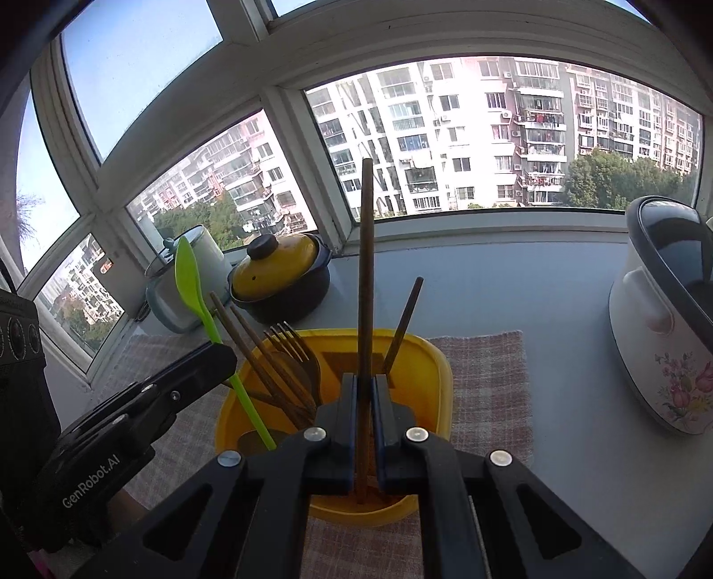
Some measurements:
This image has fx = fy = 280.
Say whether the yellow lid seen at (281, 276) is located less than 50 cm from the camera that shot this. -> Yes
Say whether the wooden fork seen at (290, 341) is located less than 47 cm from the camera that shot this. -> Yes
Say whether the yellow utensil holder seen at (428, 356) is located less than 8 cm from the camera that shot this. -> No
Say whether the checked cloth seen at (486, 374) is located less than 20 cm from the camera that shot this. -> No
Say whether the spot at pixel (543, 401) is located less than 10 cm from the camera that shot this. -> No
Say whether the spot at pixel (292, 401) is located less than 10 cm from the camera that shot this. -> No
